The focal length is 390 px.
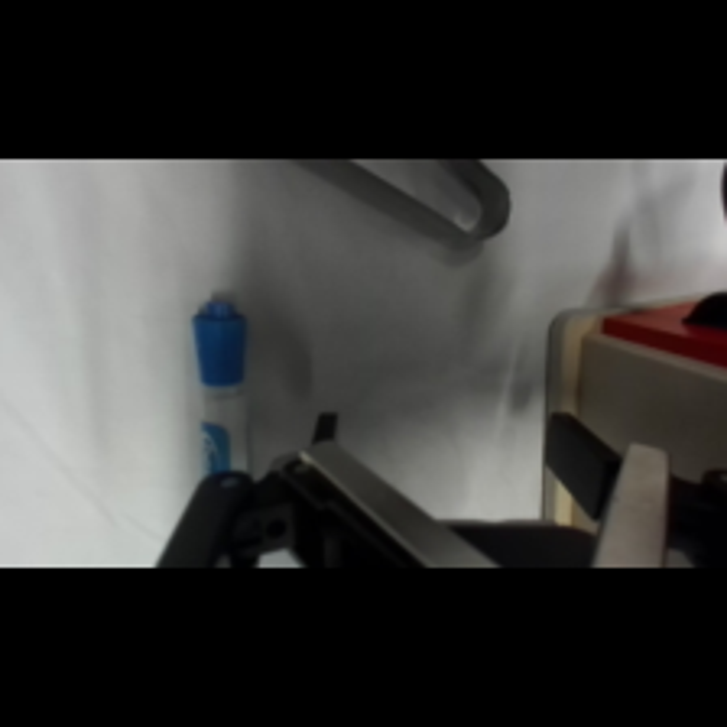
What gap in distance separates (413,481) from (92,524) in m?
0.139

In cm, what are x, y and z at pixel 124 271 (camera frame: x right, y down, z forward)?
(-8.5, -3.4, 13.8)

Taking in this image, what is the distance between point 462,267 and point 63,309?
0.150m

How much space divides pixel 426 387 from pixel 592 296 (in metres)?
0.085

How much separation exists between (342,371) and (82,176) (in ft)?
0.363

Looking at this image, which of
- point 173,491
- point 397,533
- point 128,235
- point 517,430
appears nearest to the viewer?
point 397,533

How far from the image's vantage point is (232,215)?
0.140m

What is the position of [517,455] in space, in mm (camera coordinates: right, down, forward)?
(75, 43, 193)

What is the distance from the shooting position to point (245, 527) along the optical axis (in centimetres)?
9.8

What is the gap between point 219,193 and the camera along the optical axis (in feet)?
0.449

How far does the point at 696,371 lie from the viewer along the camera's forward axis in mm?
128

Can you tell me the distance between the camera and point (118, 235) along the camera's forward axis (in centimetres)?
13.5

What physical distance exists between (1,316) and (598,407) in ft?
0.760

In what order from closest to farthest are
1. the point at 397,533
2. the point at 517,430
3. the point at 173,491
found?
the point at 397,533 < the point at 173,491 < the point at 517,430

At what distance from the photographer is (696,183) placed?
0.168 meters

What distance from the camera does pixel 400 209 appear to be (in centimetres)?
14.9

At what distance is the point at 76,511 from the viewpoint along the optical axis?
0.161m

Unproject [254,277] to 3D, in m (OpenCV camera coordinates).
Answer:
(-0.041, -0.034, 0.147)

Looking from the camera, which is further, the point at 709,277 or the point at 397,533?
the point at 709,277

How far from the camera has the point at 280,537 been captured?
0.105m

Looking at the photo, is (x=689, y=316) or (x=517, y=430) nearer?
(x=689, y=316)

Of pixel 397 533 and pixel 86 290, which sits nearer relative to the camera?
pixel 397 533

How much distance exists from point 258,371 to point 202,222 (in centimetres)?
5.8
